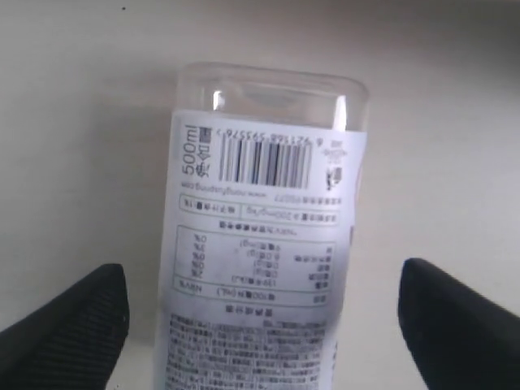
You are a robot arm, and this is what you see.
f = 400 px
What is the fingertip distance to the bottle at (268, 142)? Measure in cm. Distance is 4.5 centimeters.
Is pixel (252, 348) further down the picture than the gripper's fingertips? Yes.
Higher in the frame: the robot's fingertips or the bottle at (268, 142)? The bottle at (268, 142) is higher in the frame.
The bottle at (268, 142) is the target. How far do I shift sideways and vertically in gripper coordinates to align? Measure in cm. Move the gripper 0.1 centimeters to the right and 4.4 centimeters up.
